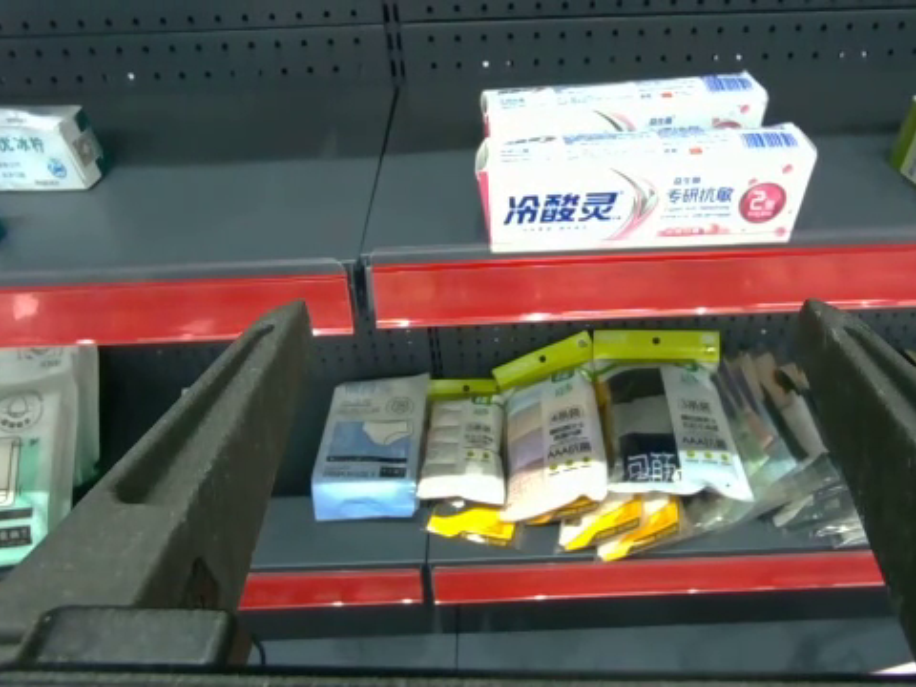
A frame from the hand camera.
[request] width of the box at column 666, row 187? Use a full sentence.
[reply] The estimated width of the box at column 666, row 187 is 6.3 centimeters.
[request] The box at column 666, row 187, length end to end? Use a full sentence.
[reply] Based on the photo, the length of the box at column 666, row 187 is estimated at 18.2 centimeters.
